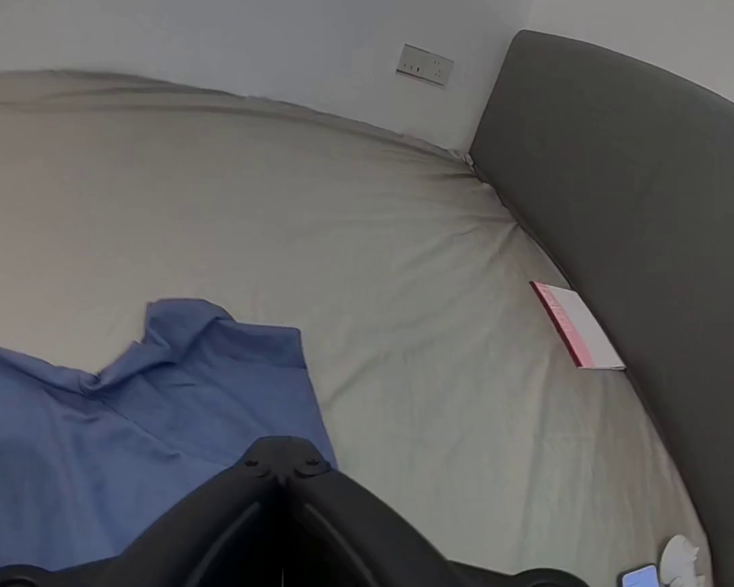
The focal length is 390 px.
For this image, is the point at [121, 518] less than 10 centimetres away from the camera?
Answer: no
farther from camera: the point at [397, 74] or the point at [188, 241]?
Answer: the point at [397, 74]
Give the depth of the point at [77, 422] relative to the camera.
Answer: approx. 24.2 centimetres
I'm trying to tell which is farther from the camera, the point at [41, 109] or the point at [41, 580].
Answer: the point at [41, 109]
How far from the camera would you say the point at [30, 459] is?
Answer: approx. 20.0 centimetres
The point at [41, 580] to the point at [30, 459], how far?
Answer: approx. 26.5 centimetres
